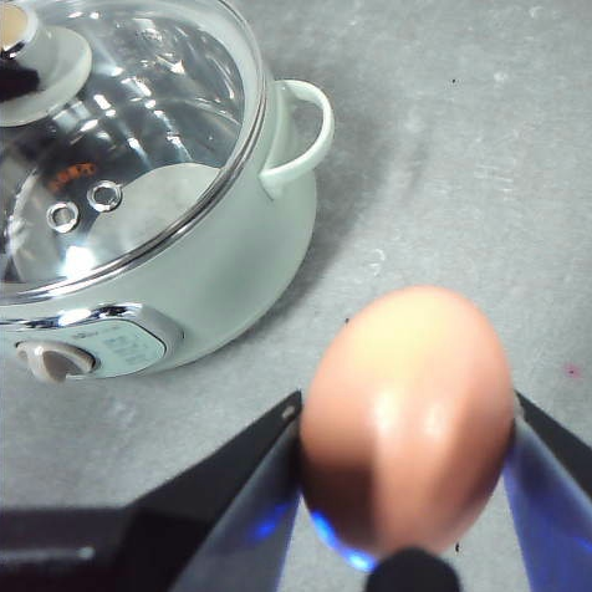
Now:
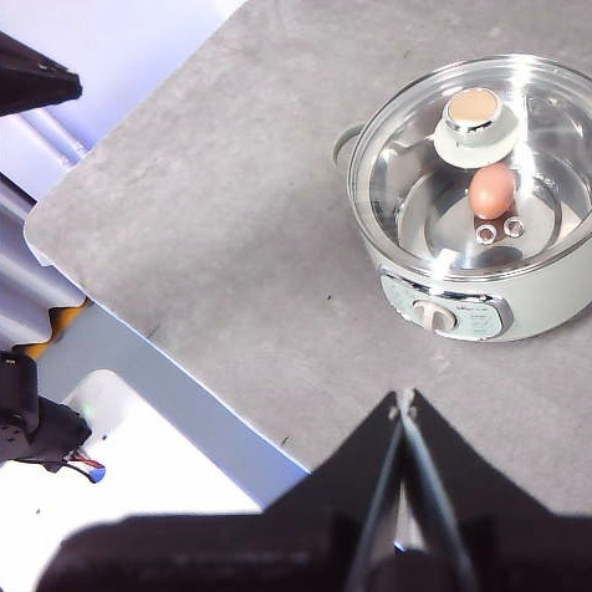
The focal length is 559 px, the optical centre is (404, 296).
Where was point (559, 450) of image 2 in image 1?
hidden
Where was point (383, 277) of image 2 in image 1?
out of view
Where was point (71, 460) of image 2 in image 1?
out of view
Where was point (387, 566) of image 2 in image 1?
on the gripper
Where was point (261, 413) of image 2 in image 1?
out of view
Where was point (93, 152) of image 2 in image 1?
out of view
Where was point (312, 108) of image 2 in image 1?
out of view
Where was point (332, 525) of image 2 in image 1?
on the gripper
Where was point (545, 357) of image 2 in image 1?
[260, 362]
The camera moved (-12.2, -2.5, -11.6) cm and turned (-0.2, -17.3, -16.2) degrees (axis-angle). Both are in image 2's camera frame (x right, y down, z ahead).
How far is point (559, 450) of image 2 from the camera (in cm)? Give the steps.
In image 1: hidden, so can't triangulate
Estimated depth: about 48.6 cm
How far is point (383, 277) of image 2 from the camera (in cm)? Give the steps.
In image 1: out of view, so can't triangulate
Estimated depth: about 49.7 cm
